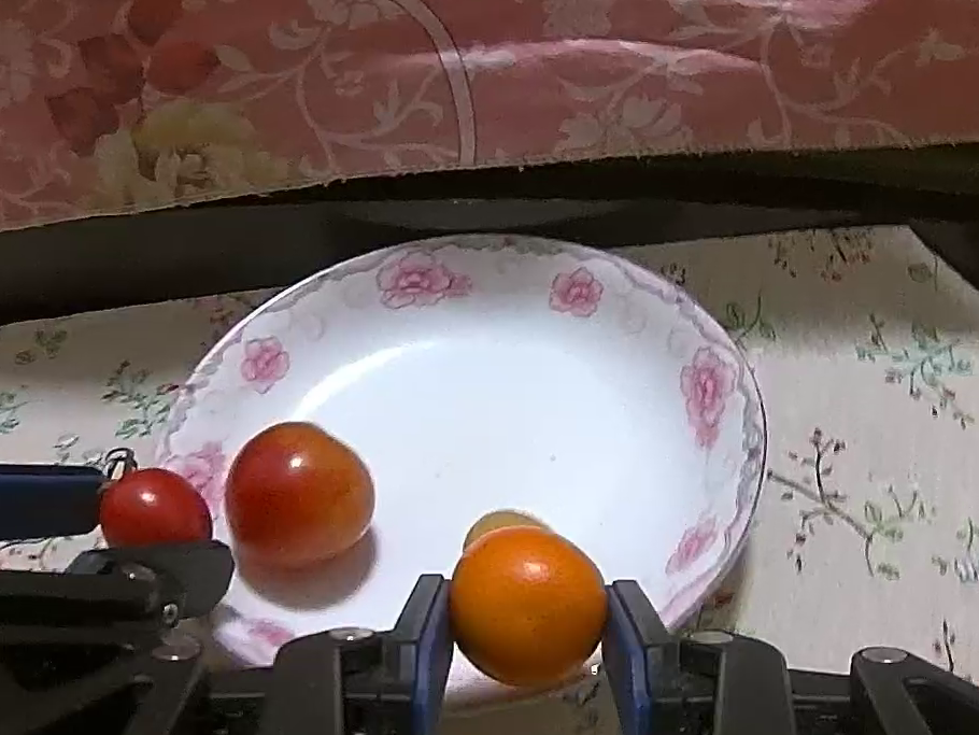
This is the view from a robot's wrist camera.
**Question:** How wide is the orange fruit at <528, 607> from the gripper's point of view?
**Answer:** Approximately 2.8 cm

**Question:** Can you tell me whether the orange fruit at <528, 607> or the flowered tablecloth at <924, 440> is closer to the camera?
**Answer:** The orange fruit

